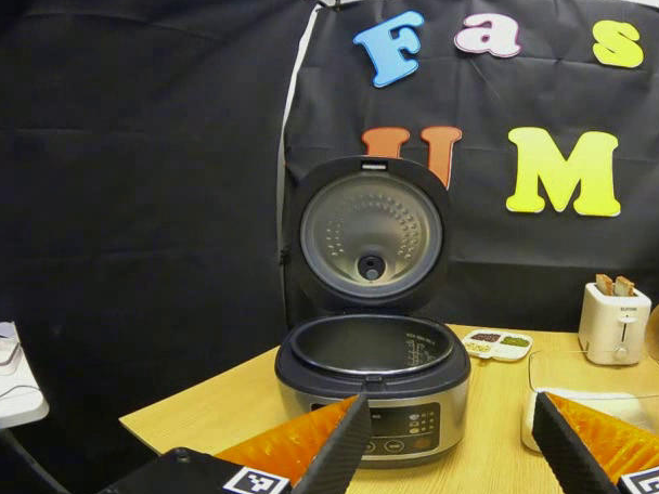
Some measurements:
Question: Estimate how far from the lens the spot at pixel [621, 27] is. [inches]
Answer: 23.7

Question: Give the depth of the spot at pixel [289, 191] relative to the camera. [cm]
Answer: 118.5

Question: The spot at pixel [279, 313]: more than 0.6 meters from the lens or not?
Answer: yes

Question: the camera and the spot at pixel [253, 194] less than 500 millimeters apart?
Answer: no

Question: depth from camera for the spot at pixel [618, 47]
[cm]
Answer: 62.5

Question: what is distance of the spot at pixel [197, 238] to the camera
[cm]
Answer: 100.2

